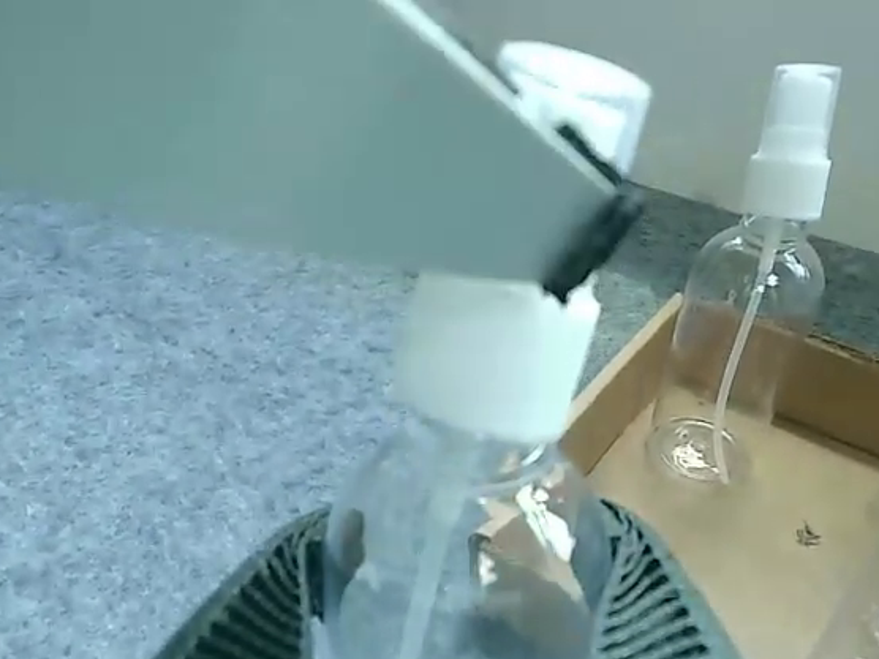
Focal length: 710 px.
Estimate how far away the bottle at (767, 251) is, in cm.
24.0
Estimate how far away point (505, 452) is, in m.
0.09
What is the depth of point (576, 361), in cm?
9.0
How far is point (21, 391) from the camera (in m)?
0.30
